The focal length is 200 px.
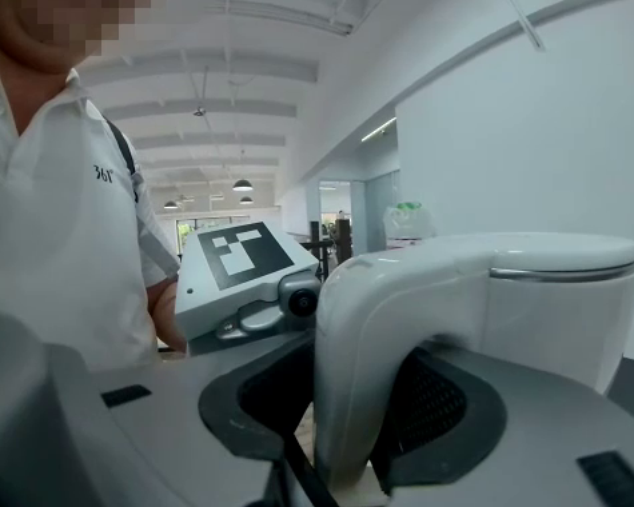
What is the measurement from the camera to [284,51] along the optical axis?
2.091 m

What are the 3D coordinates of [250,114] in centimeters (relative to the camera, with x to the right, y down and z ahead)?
(-151.7, -290.6, 368.3)

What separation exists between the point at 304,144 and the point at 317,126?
71.1 centimetres

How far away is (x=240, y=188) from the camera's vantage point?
523.1 cm

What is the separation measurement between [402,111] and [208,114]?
13.988ft

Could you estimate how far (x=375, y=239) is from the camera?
4757mm

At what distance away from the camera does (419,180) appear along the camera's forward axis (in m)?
1.088

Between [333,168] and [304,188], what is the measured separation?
2.777ft

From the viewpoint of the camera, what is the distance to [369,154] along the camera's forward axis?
412.3 centimetres

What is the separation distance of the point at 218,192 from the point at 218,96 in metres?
3.180

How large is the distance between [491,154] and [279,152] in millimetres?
5727

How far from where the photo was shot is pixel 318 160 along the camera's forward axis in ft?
9.048

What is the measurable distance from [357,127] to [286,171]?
3.846 m

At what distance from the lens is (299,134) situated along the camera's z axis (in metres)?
3.693

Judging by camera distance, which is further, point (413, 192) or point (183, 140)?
point (183, 140)

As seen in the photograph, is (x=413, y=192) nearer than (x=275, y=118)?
Yes

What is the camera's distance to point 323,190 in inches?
203.56

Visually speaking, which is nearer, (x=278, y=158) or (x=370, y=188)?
(x=370, y=188)

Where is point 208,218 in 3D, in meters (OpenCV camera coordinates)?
(-3.473, -1.064, 6.134)

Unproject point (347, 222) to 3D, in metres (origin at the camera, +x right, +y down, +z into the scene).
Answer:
(0.381, -0.392, 2.476)

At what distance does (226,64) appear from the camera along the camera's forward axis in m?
2.157

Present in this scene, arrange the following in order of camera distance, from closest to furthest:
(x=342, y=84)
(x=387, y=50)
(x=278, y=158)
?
(x=387, y=50)
(x=342, y=84)
(x=278, y=158)

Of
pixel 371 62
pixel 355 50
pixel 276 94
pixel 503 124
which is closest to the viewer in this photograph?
pixel 503 124
